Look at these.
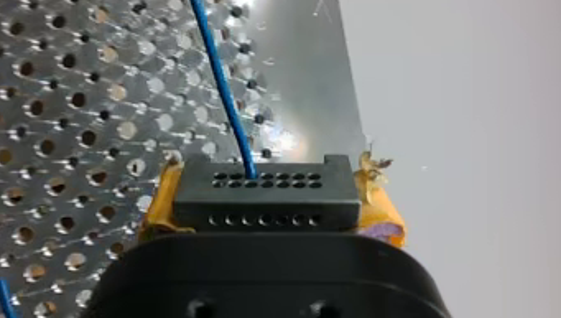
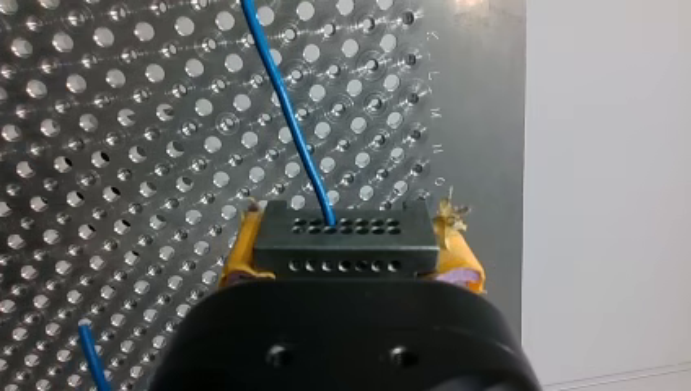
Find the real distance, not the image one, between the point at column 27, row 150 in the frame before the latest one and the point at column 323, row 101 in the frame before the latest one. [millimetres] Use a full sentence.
The Euclidean distance from the point at column 27, row 150 in the frame before the latest one to the point at column 323, row 101 in the frame before the latest one measures 167mm.
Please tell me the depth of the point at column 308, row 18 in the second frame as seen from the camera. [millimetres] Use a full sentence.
The range from the camera to the point at column 308, row 18 in the second frame is 273mm.
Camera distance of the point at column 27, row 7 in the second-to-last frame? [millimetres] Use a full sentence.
Relative to the camera, the point at column 27, row 7 in the second-to-last frame sits at a depth of 249mm.
